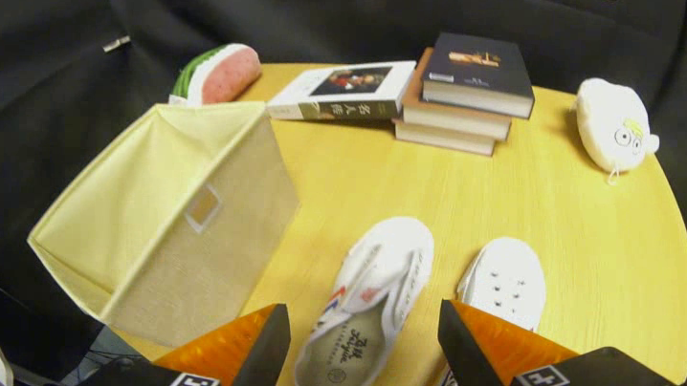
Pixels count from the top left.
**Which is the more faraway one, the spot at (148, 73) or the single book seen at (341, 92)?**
The spot at (148, 73).

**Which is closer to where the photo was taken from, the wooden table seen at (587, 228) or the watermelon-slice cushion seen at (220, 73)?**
The wooden table.

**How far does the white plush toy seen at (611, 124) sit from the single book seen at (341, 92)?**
Roughly 46.7cm.

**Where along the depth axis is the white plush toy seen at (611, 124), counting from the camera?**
Roughly 34.8cm.

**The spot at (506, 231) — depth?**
Roughly 35.0cm.

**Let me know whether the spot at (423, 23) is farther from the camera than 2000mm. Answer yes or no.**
No.

